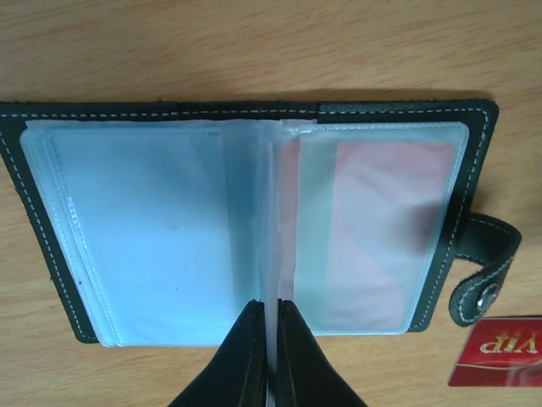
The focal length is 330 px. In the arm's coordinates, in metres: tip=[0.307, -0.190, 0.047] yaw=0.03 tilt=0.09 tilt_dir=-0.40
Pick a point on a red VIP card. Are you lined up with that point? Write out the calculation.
Red VIP card: at (501, 355)
Spot straight below the gripper: (264, 253)
Error right in the image ≈ 0.122 m
Error up in the image ≈ -0.074 m
Image right, in the arm's axes = (cos(yaw), sin(yaw)) = (cos(0.03), sin(0.03)) = (1.000, 0.030)
Image up, in the arm's axes = (-sin(yaw), cos(yaw)) = (-0.030, 1.000)
Move = error right × image right + error up × image up = 0.122 × (1.000, 0.030) + (-0.074) × (-0.030, 1.000) = (0.124, -0.070) m
Goal = tip + move = (0.307, -0.190) + (0.124, -0.070) = (0.431, -0.260) m
Distance to move = √(0.124² + (-0.070)²) = 0.142 m
Lined up (within 0.02 m)? 0.142 ≥ 0.02, so no
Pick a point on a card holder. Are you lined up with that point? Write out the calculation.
Card holder: at (175, 212)
Spot straight below the gripper: (264, 253)
Error right in the image ≈ -0.032 m
Error up in the image ≈ 0.017 m
Image right, in the arm's axes = (cos(yaw), sin(yaw)) = (cos(0.03), sin(0.03)) = (1.000, 0.030)
Image up, in the arm's axes = (-sin(yaw), cos(yaw)) = (-0.030, 1.000)
Move = error right × image right + error up × image up = -0.032 × (1.000, 0.030) + 0.017 × (-0.030, 1.000) = (-0.033, 0.016) m
Goal = tip + move = (0.307, -0.190) + (-0.033, 0.016) = (0.274, -0.174) m
Distance to move = √((-0.033)² + 0.016²) = 0.037 m
Lined up (within 0.02 m)? 0.037 ≥ 0.02, so no
